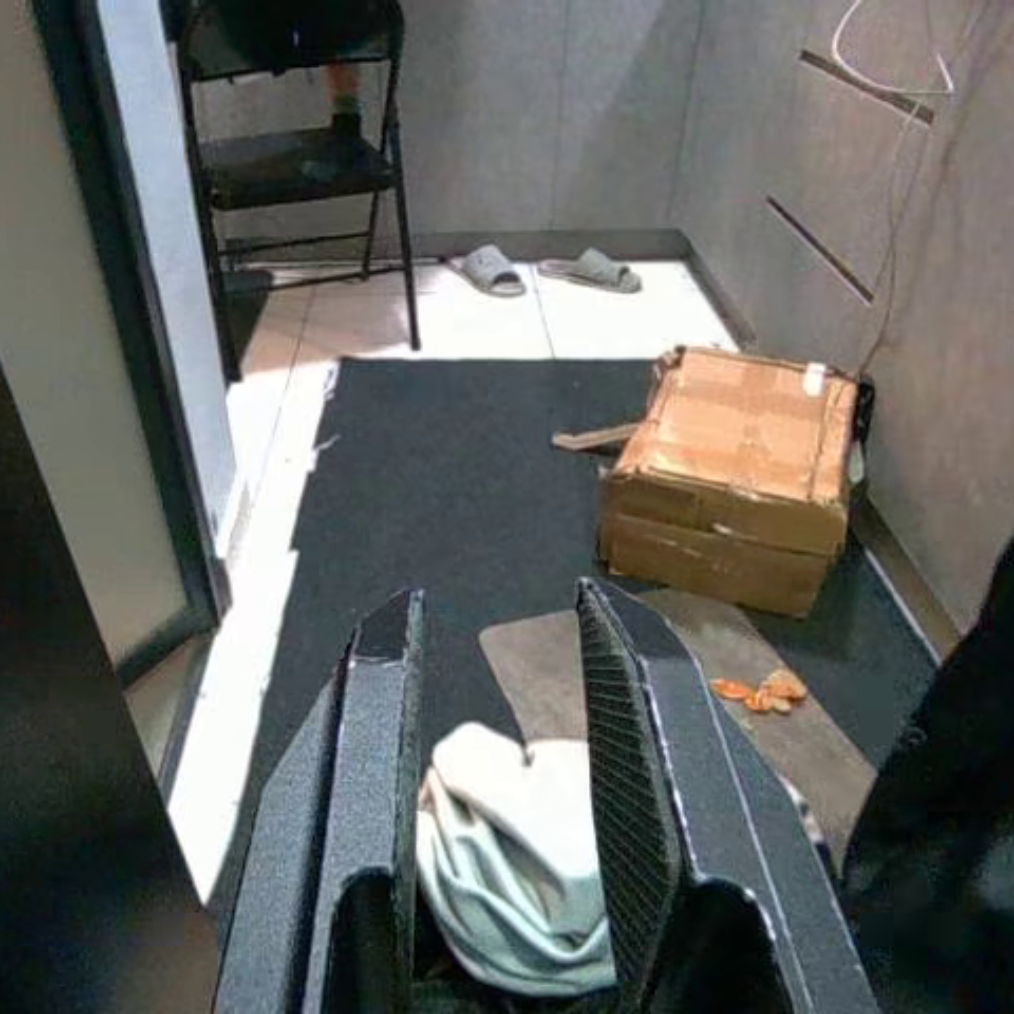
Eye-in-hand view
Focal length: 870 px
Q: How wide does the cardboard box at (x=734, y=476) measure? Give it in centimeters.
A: 27.7 cm.
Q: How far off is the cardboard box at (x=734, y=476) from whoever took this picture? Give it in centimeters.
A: 109.4 cm.
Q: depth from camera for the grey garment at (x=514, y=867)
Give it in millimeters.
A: 361 mm.
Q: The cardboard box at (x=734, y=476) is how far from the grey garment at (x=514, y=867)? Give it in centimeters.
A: 84.6 cm.
